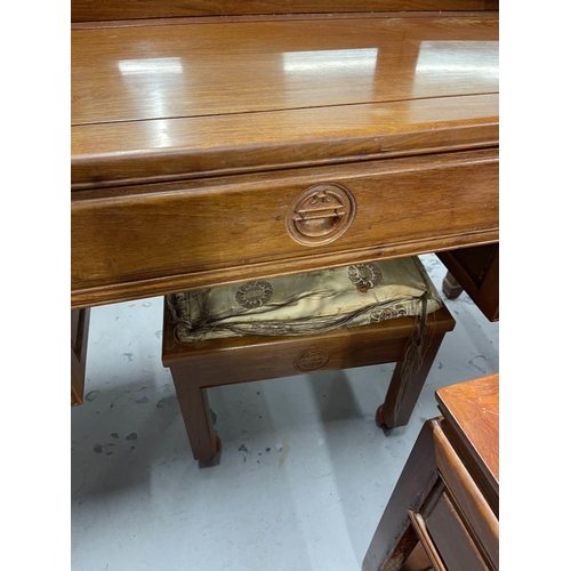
Prompt: Roughly how much farther back than the spot at 394,149 is the spot at 337,5? Tell me briefly.
Response: Close to 20.7 cm.

Prompt: What's the depth to the wooden stool? Tell me briefly.
Response: That's 116.1 cm.

Prompt: Tell me whether the spot at 426,353 is closer to the camera than the spot at 322,62.
Response: No.

Prompt: Guess how far the cream fabric cushion near 306,300 is from the lens. Tell me briefly.
Response: That's 110.6 cm.

